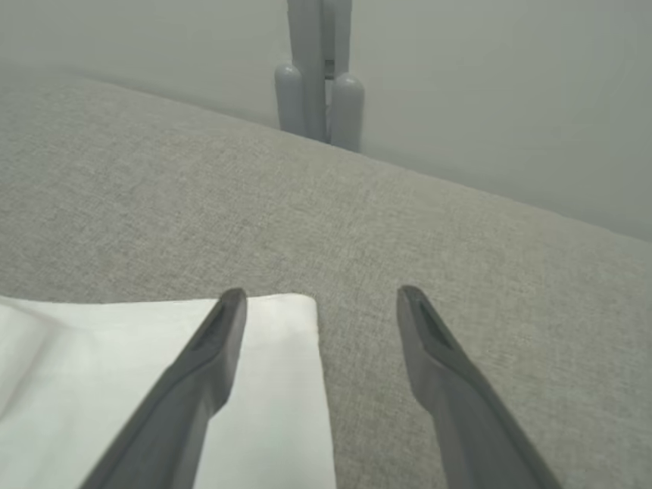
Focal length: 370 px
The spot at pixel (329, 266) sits 0.149 m from the camera.
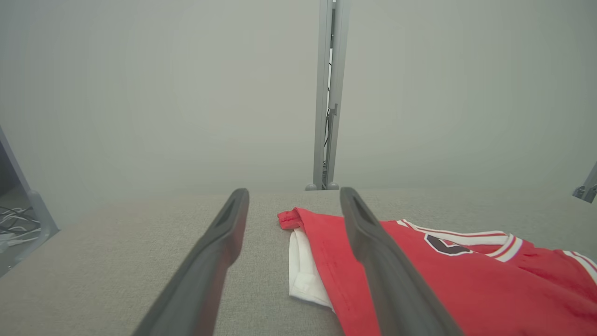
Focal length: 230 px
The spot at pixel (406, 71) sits 0.645 m from the camera.
